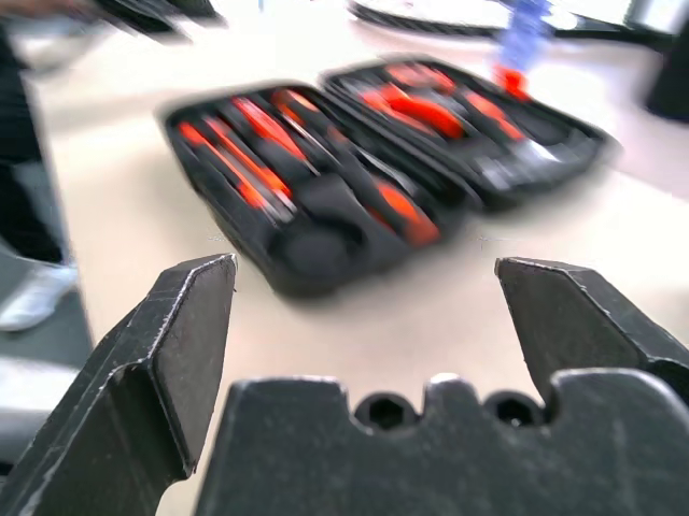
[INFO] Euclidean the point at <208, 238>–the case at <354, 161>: 11.2 centimeters.
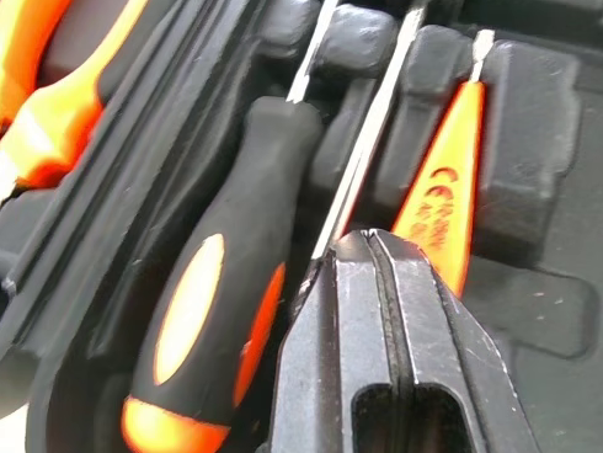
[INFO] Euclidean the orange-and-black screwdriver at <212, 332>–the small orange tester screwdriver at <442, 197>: 5.6 centimeters.
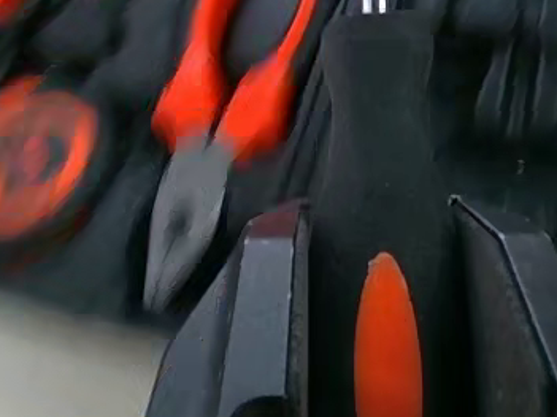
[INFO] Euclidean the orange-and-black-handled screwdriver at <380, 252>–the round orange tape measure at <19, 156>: 14.9 centimeters.
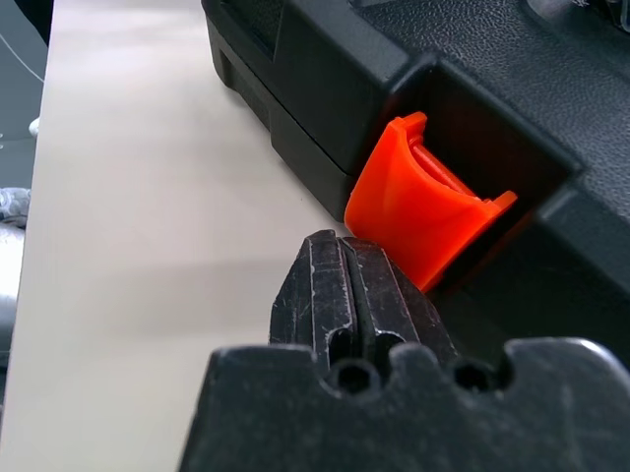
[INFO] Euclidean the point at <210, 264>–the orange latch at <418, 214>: 5.9 centimeters.
